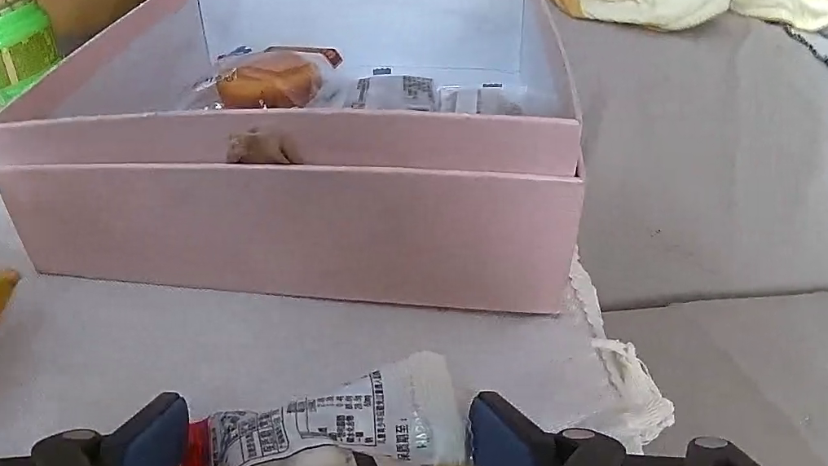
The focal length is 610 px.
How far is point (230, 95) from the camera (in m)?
0.298
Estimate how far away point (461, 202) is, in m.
0.163
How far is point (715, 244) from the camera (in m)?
0.335
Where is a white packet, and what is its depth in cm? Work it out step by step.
Pixel: (401, 411)
Opposite edges: (209, 443), (457, 405)
Apparent span = √((457 − 209)² + (443 − 405)²) = 251 px
True span ≈ 6.2 cm
Depth = focal length × true span ÷ apparent span = 610 × 6.2 ÷ 251 = 15.1 cm
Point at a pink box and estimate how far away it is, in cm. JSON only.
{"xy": [424, 208], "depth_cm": 16.7}
